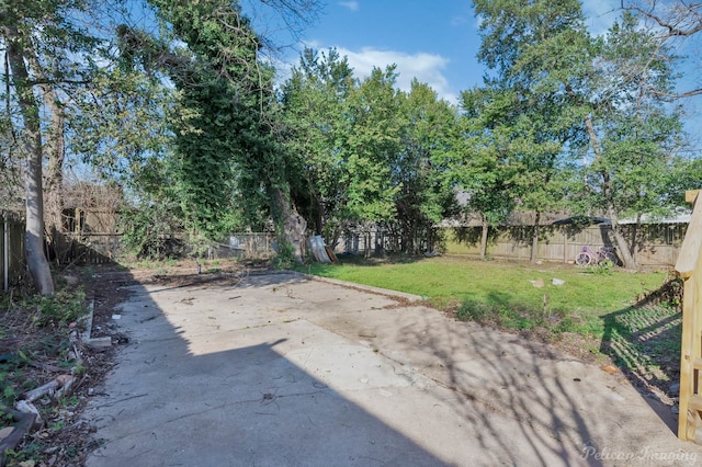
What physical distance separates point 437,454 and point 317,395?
1.16 metres

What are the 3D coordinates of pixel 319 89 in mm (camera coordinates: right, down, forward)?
(-1231, -5681, 14562)

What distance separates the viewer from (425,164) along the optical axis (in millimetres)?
18484

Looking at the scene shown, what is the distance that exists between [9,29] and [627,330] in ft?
31.7

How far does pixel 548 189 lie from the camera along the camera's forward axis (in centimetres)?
1448

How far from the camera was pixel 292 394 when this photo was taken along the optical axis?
10.3 ft

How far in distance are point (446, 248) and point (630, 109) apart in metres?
13.0

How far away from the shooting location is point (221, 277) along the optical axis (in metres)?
11.2

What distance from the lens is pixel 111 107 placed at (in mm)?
5645

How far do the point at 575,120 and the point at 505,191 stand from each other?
12.0 feet

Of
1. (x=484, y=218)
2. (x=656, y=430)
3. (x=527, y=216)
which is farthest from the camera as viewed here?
(x=527, y=216)

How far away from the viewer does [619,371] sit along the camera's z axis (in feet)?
11.7

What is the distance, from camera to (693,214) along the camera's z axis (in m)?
2.62

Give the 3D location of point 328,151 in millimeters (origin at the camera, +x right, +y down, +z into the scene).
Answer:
(-831, -3018, 13656)

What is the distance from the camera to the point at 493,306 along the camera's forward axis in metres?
6.20

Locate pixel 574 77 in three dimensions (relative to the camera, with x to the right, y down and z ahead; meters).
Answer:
(7.87, -5.51, 13.04)

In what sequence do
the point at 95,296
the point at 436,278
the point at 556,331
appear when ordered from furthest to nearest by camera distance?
the point at 436,278 → the point at 95,296 → the point at 556,331

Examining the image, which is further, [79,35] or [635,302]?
[635,302]

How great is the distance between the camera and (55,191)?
12305mm

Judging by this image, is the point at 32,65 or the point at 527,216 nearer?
the point at 32,65

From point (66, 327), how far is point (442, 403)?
487 centimetres

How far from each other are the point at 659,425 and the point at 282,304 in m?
5.76

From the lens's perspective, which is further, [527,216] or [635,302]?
[527,216]
